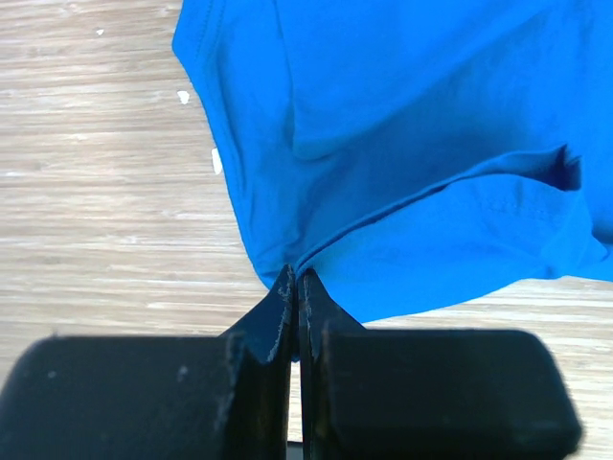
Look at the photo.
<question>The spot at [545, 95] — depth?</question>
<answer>194 mm</answer>
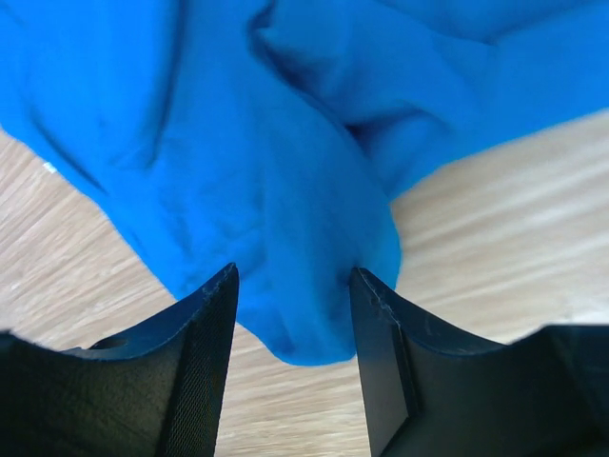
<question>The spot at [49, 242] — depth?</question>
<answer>259 mm</answer>
